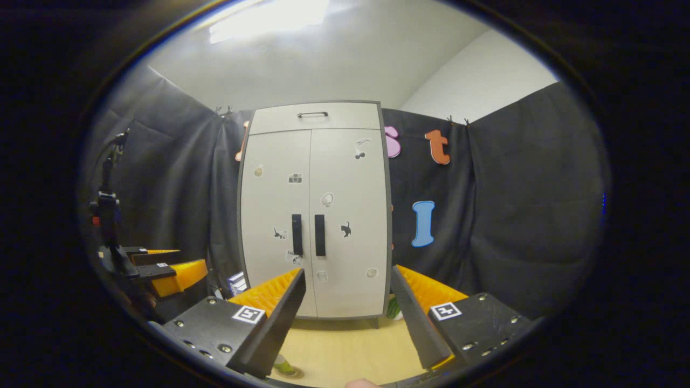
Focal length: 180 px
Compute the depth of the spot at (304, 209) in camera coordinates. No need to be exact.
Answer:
55 centimeters
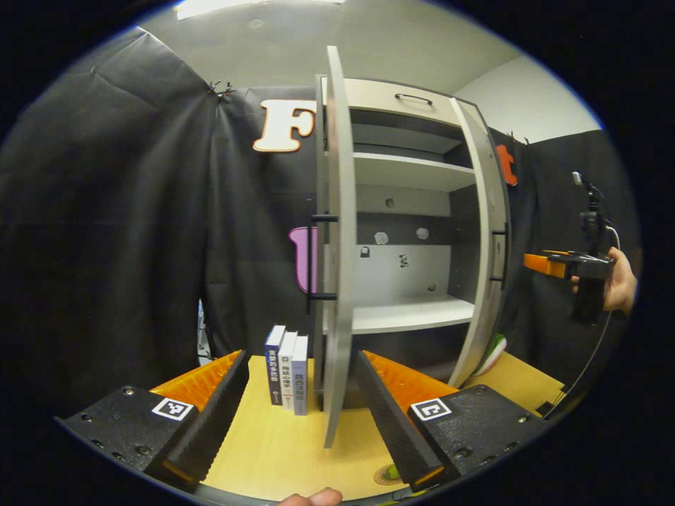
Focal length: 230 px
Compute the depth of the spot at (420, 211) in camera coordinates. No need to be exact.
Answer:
74 centimeters
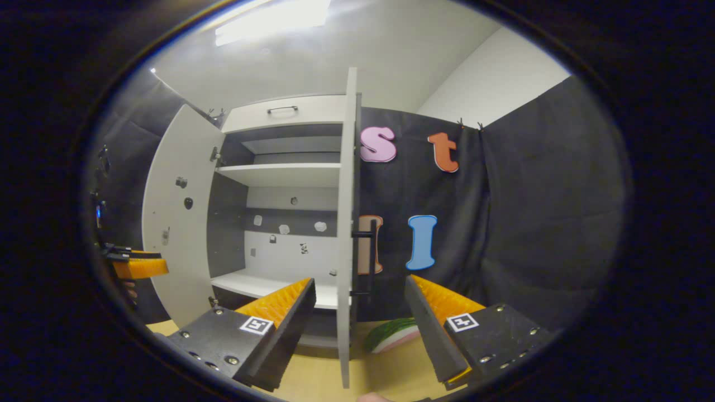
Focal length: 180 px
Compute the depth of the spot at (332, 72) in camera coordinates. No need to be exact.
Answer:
149 centimeters
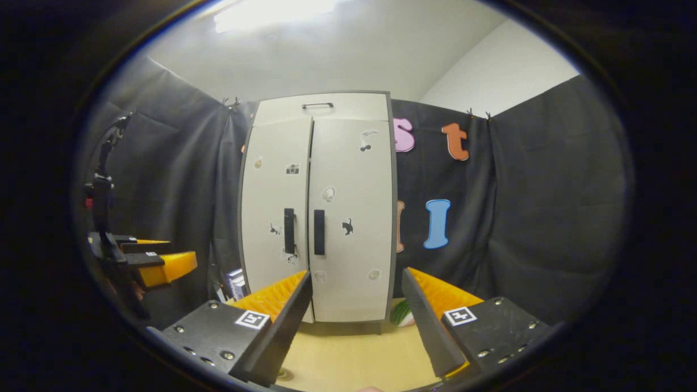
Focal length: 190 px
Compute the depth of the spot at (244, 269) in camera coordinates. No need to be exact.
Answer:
54 centimeters
